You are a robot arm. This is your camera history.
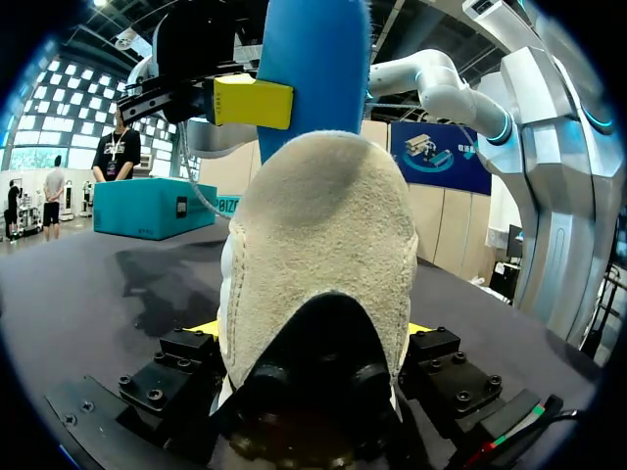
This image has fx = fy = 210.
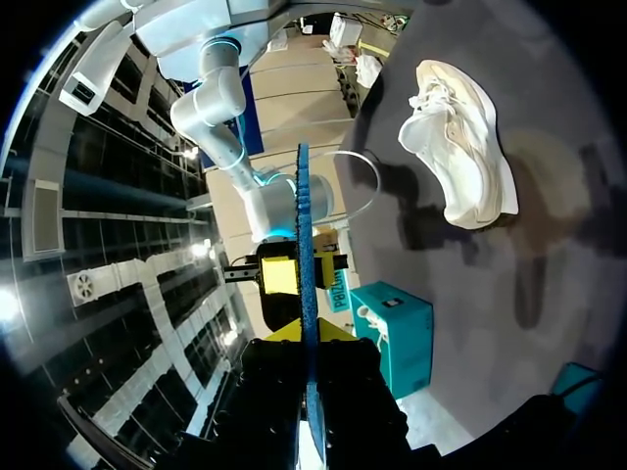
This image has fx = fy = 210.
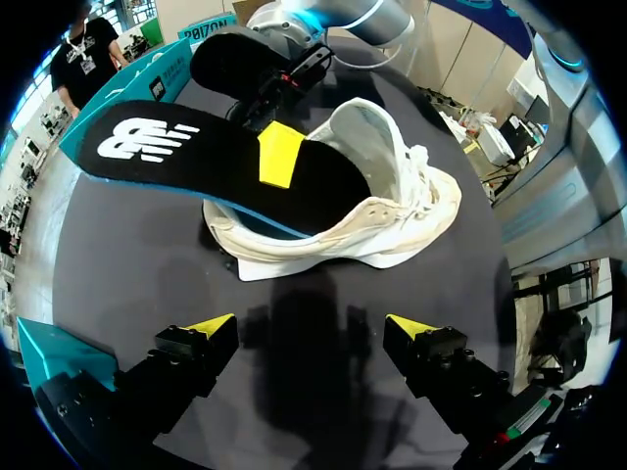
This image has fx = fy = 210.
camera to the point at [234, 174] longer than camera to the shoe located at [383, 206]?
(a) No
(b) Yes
(a)

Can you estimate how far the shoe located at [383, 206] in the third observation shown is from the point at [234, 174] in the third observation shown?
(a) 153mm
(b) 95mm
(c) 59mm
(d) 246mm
(b)

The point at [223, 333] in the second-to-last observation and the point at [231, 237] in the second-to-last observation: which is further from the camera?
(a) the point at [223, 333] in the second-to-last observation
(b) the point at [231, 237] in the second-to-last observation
(a)

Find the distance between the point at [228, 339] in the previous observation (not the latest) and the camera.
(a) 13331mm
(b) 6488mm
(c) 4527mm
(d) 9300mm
(b)

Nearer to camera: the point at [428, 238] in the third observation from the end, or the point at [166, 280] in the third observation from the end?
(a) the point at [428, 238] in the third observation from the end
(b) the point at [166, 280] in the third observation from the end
(b)

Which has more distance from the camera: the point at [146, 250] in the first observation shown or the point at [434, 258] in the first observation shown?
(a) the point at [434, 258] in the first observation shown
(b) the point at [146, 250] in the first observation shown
(a)

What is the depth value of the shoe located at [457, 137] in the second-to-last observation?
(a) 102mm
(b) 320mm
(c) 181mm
(c)

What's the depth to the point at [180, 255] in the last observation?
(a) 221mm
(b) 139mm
(a)

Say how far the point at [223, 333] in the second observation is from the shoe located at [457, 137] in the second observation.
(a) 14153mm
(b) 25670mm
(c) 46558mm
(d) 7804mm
(d)

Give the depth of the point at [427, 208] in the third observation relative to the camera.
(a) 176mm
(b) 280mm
(a)

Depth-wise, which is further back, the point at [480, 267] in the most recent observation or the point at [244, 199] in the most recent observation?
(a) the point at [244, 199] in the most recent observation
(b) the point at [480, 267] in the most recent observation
(b)

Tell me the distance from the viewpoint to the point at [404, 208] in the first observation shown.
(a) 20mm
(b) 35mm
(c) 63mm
(c)

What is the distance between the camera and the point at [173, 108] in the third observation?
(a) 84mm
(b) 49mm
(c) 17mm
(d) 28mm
(a)

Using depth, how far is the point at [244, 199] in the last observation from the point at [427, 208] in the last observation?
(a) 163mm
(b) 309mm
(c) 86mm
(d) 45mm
(a)

